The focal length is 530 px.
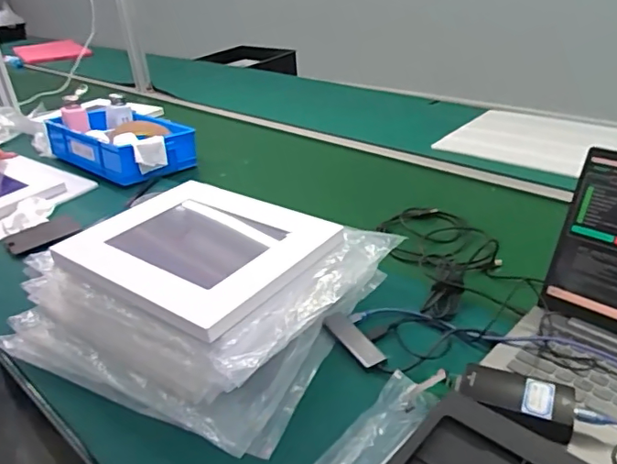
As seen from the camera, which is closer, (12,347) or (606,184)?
(606,184)

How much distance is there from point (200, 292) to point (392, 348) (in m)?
0.24

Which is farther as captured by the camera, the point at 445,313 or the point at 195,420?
the point at 445,313

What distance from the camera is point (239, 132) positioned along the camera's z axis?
59.08 inches

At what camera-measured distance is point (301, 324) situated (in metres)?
0.59

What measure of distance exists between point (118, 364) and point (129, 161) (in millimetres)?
619

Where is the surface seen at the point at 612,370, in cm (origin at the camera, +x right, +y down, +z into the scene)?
(32.5, 14.7, 56.4)

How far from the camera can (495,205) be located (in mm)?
1003

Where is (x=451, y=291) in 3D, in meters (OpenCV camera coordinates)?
(0.187, 0.077, 0.690)

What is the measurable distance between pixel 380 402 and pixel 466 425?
109 mm

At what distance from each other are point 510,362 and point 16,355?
1.963 ft

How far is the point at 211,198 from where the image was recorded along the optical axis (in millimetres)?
812

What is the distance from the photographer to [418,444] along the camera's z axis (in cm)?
46.0

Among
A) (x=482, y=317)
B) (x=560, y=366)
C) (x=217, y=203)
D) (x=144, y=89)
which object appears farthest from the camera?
(x=144, y=89)

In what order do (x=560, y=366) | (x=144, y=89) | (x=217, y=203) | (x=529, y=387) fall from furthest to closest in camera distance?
(x=144, y=89) → (x=217, y=203) → (x=560, y=366) → (x=529, y=387)

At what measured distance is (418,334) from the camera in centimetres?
65.9

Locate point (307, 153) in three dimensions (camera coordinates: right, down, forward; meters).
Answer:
(-0.003, -0.191, 1.289)

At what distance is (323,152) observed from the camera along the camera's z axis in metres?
1.28

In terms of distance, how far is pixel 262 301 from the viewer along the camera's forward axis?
1.939 ft

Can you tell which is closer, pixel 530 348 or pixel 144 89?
pixel 530 348

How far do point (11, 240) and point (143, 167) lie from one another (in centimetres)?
30.3

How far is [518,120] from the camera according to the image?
1323 millimetres

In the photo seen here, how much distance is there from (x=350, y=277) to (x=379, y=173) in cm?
54.4
